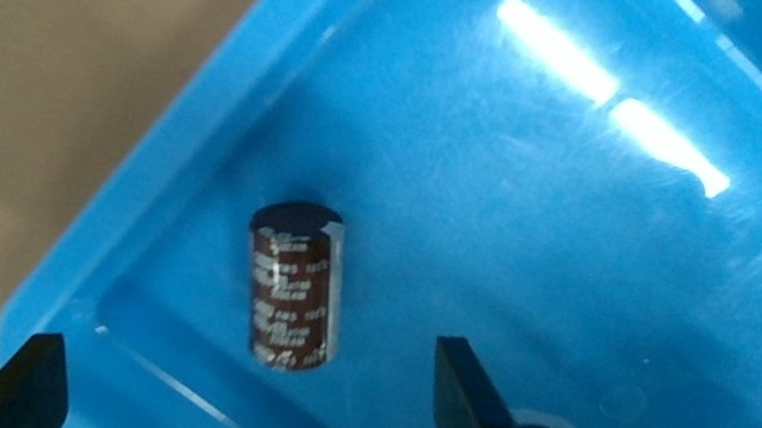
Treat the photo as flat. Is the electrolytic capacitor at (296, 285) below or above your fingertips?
Above
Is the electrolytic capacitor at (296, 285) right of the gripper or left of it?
Right
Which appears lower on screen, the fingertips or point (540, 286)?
The fingertips
